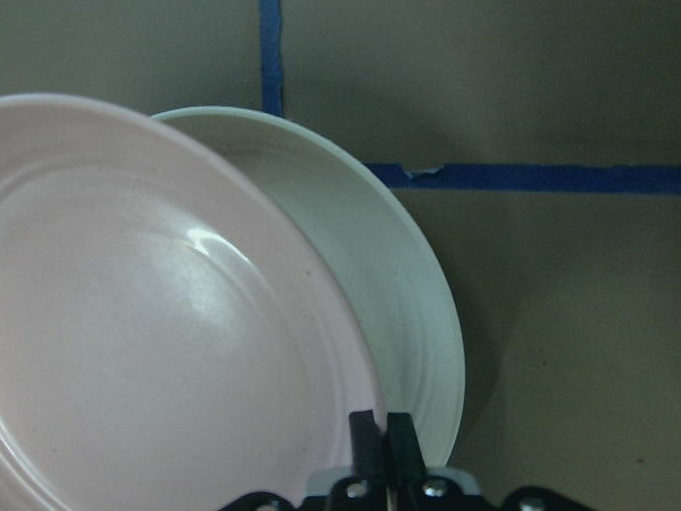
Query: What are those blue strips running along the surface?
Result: They look like strips of blue tape stuck to the surface.
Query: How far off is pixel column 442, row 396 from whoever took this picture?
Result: ~19.9 cm
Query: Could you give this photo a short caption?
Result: A robot gripper holds a pale pink plate by its rim above a whitish one.
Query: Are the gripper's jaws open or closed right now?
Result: Nearly closed, on a rim
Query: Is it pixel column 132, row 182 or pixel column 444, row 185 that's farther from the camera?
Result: pixel column 444, row 185
